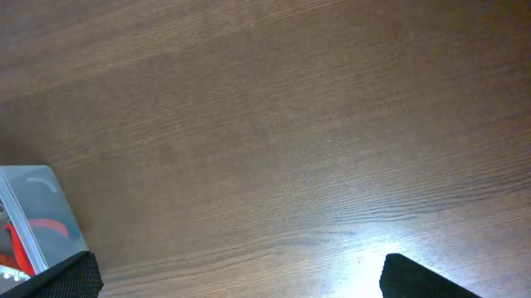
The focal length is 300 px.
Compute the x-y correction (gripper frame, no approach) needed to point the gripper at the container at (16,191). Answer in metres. Left 0.214 m, down 0.074 m
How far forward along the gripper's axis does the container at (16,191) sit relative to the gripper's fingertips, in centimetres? Roughly 17.0 cm
